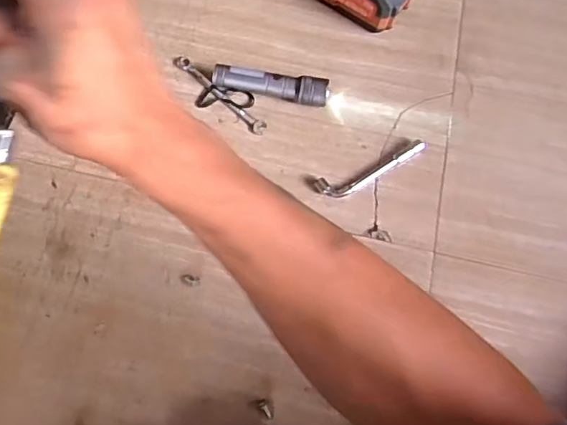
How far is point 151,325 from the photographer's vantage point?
62.1 cm

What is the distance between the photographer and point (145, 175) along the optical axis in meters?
0.256

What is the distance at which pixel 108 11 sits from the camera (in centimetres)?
24.1

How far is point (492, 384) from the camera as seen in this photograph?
281mm

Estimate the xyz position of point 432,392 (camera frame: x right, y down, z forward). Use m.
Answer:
(0.069, 0.085, 0.273)

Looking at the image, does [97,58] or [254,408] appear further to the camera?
[254,408]

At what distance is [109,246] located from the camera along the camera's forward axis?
2.113 ft

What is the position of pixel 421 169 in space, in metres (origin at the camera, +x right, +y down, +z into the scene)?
(0.166, -0.054, 0.694)

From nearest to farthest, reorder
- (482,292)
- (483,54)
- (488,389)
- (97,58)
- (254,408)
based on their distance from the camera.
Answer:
1. (97,58)
2. (488,389)
3. (254,408)
4. (482,292)
5. (483,54)

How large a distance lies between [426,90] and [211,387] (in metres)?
0.455

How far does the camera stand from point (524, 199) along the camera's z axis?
27.00 inches

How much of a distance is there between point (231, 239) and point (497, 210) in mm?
506

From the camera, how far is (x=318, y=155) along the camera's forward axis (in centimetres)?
70.2

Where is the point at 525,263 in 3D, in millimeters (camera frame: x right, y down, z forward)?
(276, 57, 671)

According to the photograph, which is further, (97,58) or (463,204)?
(463,204)

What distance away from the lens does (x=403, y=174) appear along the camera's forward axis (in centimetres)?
69.4

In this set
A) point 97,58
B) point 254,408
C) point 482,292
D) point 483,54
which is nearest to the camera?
point 97,58

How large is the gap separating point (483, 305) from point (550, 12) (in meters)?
0.422

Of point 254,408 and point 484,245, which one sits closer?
point 254,408

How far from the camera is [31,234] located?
630 mm

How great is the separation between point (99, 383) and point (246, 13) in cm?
51.4

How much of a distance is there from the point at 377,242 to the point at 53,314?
382mm

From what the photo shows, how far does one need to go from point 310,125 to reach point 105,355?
0.371 m
